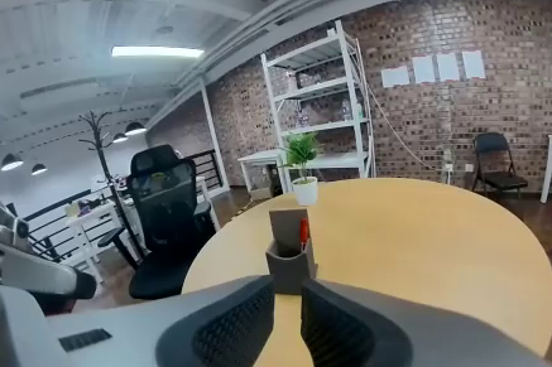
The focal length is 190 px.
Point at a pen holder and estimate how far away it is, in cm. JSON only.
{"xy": [291, 265], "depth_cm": 33.9}
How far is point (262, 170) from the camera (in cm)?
335.4
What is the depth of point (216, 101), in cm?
351.8
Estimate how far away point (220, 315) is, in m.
0.061
